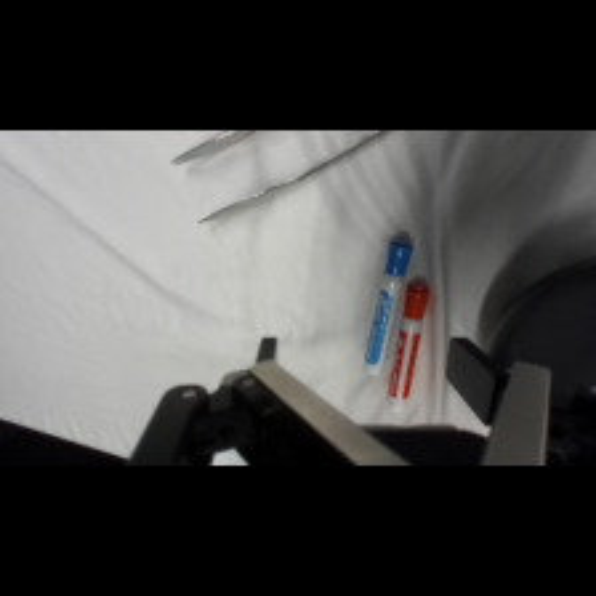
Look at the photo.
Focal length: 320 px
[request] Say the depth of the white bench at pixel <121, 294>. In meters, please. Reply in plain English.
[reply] The camera is 0.343m from the white bench at pixel <121, 294>.
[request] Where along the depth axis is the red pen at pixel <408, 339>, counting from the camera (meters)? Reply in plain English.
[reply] I'd estimate 0.279m.
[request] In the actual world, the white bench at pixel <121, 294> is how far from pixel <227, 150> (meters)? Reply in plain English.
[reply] Looks like 0.192m.
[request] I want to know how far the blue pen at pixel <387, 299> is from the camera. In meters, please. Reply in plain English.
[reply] 0.270m from the camera.
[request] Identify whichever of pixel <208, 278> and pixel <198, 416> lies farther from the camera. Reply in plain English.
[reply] The farther one is pixel <208, 278>.
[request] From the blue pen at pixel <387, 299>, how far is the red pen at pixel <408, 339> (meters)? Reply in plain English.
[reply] approx 0.042m
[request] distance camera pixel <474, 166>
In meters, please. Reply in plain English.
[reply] 0.228m from the camera.
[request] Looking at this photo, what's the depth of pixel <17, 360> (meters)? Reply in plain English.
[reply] Around 0.420m.
